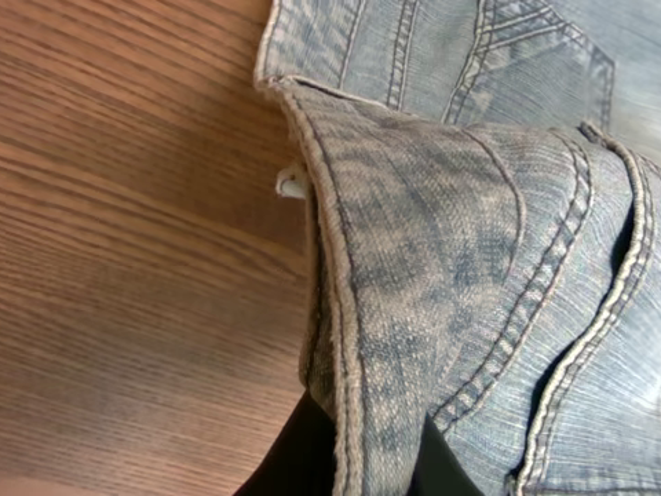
How far does the camera sit from the spot at pixel (x=124, y=161) (inches)? Say it as you would aloud.
Nine inches.

Give the depth of the spot at pixel (x=69, y=343) relative to the camera. (in inches) Say it as you would aloud.
Nine inches.

I'd like to know the distance between the spot at pixel (x=124, y=161) and the spot at pixel (x=113, y=292). (in inches) Say it as you would aloud.
Three inches.

What is the depth value of the spot at pixel (x=551, y=116) (inches)? Say it as you would aloud.
Ten inches.

